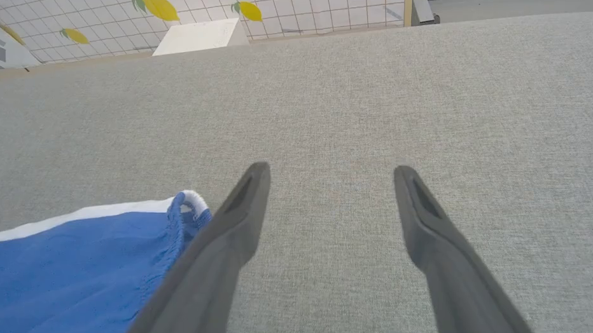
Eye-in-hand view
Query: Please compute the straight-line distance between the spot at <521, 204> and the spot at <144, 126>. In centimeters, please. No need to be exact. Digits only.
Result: 33
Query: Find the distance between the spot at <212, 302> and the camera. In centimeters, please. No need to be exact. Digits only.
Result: 7
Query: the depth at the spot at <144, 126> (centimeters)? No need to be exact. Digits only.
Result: 33
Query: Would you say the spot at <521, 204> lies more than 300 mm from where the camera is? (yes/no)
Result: no
